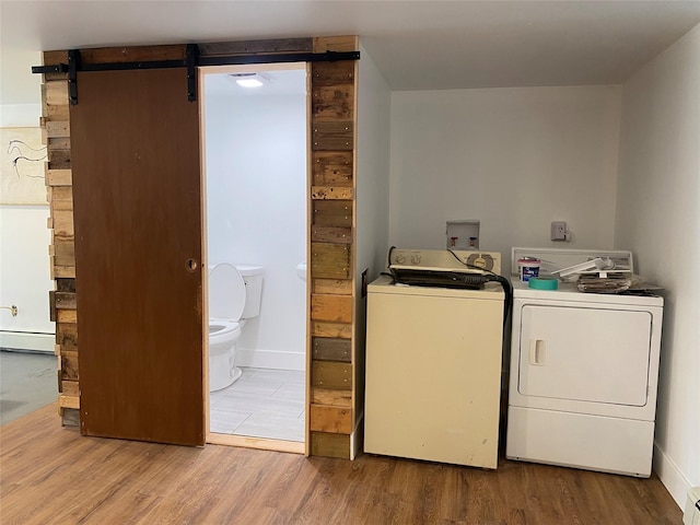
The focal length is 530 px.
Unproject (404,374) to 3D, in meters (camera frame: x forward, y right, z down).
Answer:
(2.64, 0.27, 0.56)

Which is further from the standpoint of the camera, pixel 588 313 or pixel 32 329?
pixel 32 329

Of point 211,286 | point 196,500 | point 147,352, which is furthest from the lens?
point 211,286

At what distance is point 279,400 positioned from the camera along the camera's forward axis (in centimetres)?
356

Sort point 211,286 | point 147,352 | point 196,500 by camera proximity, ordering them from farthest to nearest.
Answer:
1. point 211,286
2. point 147,352
3. point 196,500

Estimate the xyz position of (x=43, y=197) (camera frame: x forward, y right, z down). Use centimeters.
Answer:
(446, -259, -55)

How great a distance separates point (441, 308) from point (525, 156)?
4.82 feet

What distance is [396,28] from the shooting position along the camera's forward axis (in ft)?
7.67

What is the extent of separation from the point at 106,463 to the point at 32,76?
8.18 ft

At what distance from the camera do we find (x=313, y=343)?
2662mm

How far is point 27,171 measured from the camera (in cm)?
448

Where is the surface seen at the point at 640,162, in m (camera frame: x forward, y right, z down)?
(2.94, 1.62, -0.56)

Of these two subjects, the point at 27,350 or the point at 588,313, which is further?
the point at 27,350

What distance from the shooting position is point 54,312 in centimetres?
298

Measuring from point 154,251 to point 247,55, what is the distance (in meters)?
1.10

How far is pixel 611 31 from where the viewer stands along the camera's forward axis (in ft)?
7.63

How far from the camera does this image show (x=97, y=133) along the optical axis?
2.77 metres

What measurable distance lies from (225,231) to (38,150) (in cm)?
180

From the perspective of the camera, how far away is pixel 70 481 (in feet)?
8.11

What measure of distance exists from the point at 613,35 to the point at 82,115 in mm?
2636

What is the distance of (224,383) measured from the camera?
3.80 m

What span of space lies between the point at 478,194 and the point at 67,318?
2.64 meters

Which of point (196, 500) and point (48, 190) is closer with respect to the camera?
point (196, 500)
